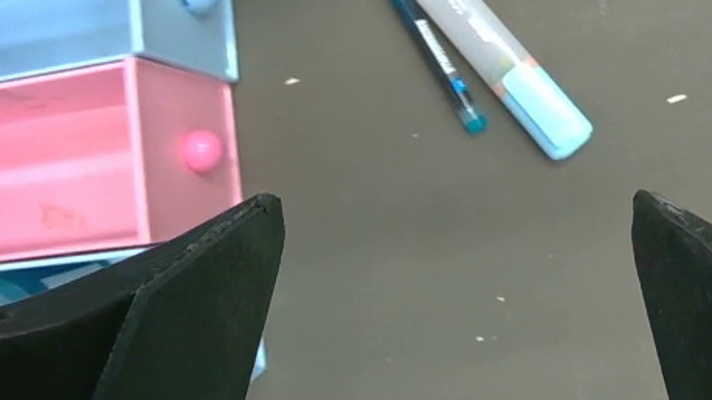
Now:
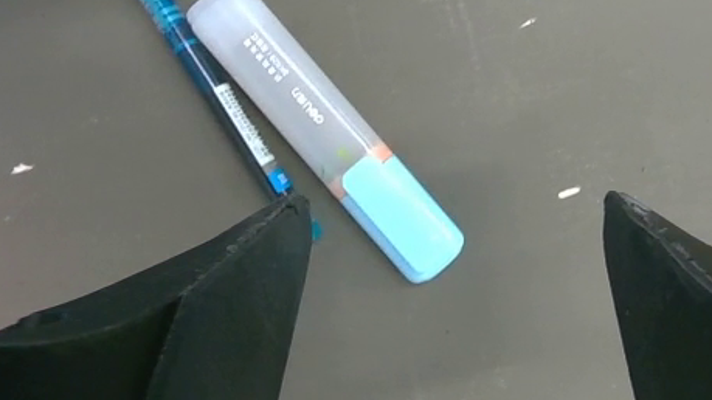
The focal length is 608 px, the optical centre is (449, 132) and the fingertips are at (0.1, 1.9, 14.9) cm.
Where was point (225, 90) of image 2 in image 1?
[424, 24]
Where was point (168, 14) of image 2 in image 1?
out of view
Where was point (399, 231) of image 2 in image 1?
[543, 116]
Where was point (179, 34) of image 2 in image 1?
out of view
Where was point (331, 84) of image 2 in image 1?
[494, 16]
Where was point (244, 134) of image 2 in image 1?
[435, 53]
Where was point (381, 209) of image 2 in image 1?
[529, 100]
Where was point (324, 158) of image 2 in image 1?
[490, 68]
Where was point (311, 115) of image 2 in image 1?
[480, 38]
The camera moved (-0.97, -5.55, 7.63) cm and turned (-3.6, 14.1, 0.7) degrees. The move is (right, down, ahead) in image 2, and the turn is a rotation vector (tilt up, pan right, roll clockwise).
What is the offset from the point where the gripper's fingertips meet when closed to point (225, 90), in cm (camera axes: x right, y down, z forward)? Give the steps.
Match in image 1: (424, 24)
Lens distortion: small
Without the rotation = (424, 24) rotated by (3.6, -14.1, -0.7) degrees = (266, -20)
Shift in y = -20 - 90 = -110 px
Pixels from centre = -20 - 132 = -152 px
Depth = (focal length · move down - pixels from centre · move ahead) / shift = (608 · (-5.55) - (-152) · 7.63) / (-110) = (-3374.4 - (-1159.76)) / (-110) = -2214.64 / (-110) = 20.1 cm
Right of the camera = (x - centre x) · depth / focal length = (225 - 449) · 20.1 / 608 = -7.4 cm
Down from the camera = (y - centre y) · depth / focal length = (90 - 132) · 20.1 / 608 = -1.4 cm
Offset = (right, down, depth) - fingertips = (-7.4, -1.4, 20.1) - (0.1, 1.9, 14.9) = (-7.5, -3.3, 5.2) cm
Would the fingertips close on that exact spot? no
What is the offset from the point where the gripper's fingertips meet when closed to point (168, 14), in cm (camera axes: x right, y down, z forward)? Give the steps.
Match in image 1: out of view, so can't triangulate
Depth ≈ 19.7 cm
Right of the camera = (x - centre x) · depth / focal length = (168 - 449) · 19.7 / 608 = -9.1 cm
Down from the camera = (y - centre y) · depth / focal length = (14 - 132) · 19.7 / 608 = -3.8 cm
Offset = (right, down, depth) - fingertips = (-9.1, -3.8, 19.7) - (0.1, 1.9, 14.9) = (-9.2, -5.7, 4.8) cm
Would the fingertips close on that exact spot? no
